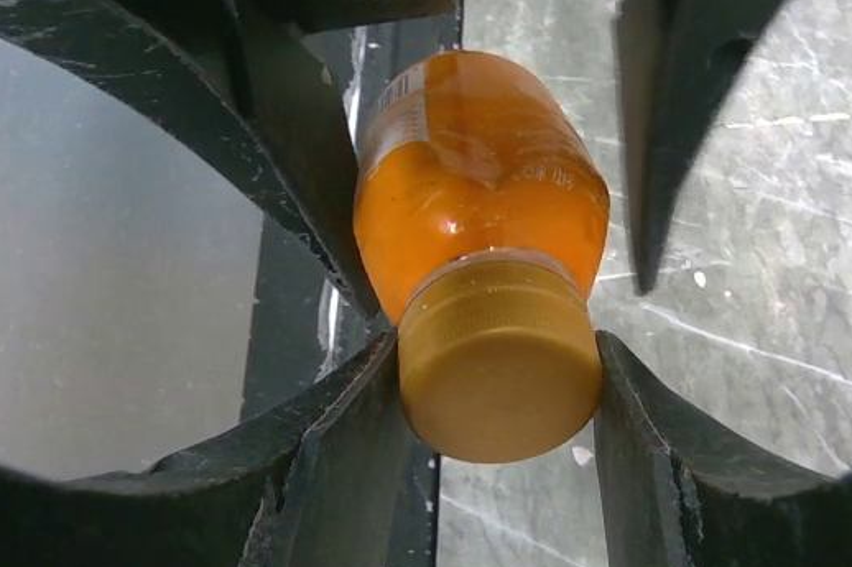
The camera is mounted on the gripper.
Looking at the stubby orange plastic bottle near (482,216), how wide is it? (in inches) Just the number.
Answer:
2.1
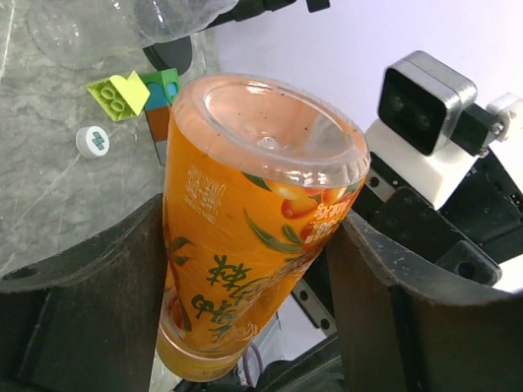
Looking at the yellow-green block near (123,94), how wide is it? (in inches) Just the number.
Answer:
2.0
